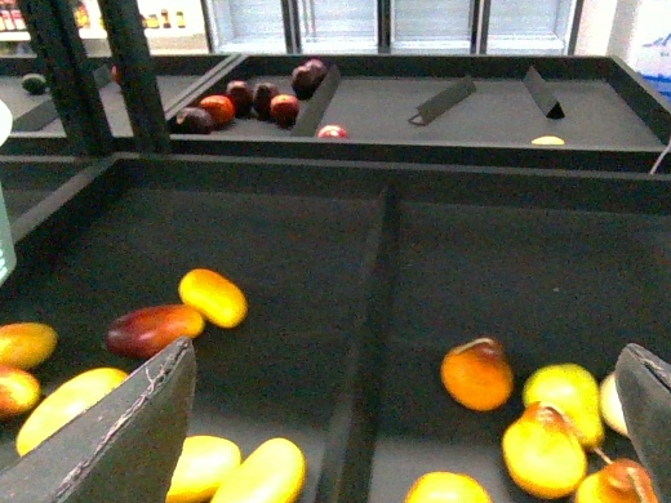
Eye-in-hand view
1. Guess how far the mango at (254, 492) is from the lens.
46.1 cm.
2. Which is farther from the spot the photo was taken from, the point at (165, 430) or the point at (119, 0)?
The point at (119, 0).
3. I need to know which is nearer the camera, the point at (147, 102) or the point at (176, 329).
The point at (176, 329).
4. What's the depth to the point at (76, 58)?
96.9 cm.
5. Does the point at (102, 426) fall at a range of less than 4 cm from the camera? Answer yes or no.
No.
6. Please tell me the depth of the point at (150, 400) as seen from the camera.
8.3 cm.
